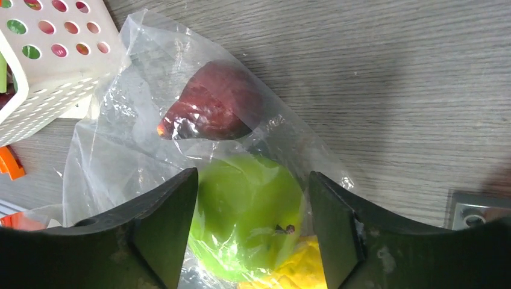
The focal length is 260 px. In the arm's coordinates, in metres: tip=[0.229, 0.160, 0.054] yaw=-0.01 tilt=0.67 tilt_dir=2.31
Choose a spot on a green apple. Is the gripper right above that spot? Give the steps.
Green apple: pixel (247, 220)
Going straight down, the gripper lands at: (251, 174)
Error right in the picture: about 0.015 m
Error up in the picture: about -0.005 m
Picture right, in the arm's axes = (cos(yaw), sin(yaw)) = (cos(-0.01), sin(-0.01)) = (1.000, -0.010)
Picture up, in the arm's axes = (-sin(yaw), cos(yaw)) = (0.010, 1.000)
Move = error right * picture right + error up * picture up = 0.015 * (1.000, -0.010) + (-0.005) * (0.010, 1.000) = (0.015, -0.005) m
Goal = tip + move = (0.229, 0.160) + (0.015, -0.005) = (0.244, 0.155) m
Length of the move = sqrt(0.015^2 + (-0.005)^2) = 0.016 m
Lined up (within 0.02 m)? 0.016 < 0.02, so yes
